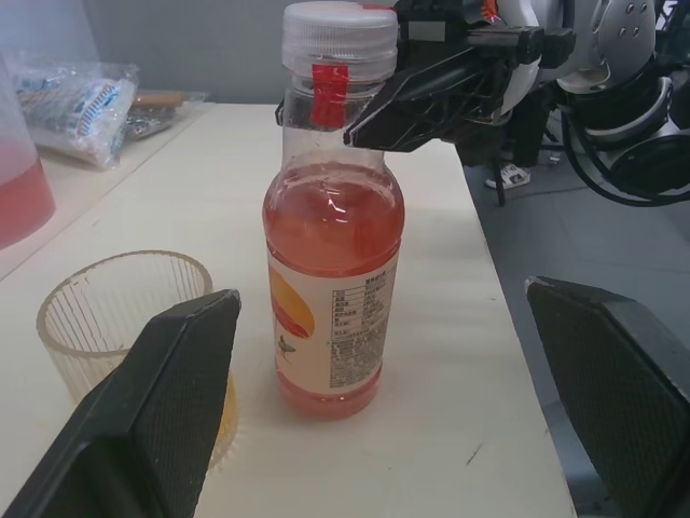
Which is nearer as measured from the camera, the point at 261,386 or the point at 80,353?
the point at 80,353

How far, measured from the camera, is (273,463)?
0.688 ft

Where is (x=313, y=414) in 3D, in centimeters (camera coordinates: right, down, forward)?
(-1.7, 8.4, 22.9)

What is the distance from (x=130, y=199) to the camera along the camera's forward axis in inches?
17.39

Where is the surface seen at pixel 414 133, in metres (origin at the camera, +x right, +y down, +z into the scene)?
(0.025, -0.045, 0.152)

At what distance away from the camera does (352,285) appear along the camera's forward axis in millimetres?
178

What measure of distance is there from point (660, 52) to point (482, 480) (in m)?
0.289

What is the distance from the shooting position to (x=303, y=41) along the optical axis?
13.6 centimetres

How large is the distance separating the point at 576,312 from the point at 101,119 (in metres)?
0.547

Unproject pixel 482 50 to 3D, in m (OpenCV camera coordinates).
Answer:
(0.053, -0.080, 0.161)

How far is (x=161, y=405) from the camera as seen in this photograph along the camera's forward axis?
0.061m

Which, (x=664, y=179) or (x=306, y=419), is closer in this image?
(x=306, y=419)

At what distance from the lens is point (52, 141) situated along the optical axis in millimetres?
493

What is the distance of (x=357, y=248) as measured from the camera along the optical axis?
17.0 cm

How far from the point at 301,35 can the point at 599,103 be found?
0.813 ft

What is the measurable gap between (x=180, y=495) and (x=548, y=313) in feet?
0.256

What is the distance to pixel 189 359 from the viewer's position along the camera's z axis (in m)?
0.071

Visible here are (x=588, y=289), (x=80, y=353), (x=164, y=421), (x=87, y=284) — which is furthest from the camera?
(x=87, y=284)

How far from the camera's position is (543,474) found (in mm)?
203

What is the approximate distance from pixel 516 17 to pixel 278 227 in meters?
0.142

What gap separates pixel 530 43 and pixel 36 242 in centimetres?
41.5

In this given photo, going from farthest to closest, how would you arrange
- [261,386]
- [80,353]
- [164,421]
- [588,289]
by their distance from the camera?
[261,386]
[80,353]
[588,289]
[164,421]

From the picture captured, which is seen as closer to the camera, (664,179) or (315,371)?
(315,371)
